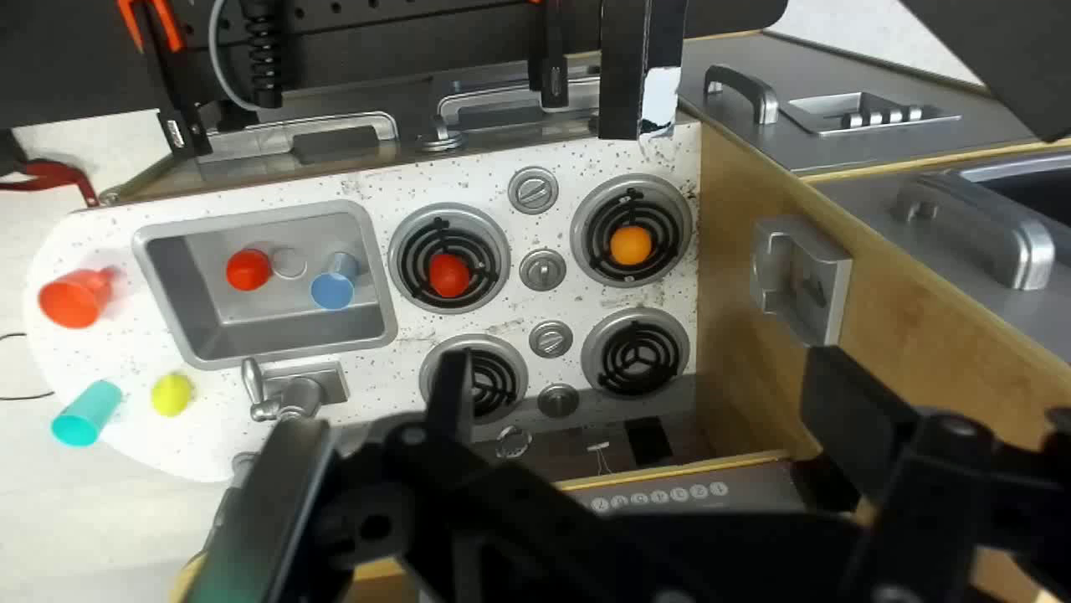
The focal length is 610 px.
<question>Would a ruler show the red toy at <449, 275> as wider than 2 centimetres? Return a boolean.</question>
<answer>true</answer>
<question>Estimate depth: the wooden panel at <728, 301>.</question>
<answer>61.6 centimetres</answer>
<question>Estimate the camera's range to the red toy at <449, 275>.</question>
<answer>65.2 centimetres</answer>
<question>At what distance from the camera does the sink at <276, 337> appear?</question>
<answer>74.5 centimetres</answer>
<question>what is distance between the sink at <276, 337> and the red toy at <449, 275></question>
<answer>25.1 centimetres</answer>
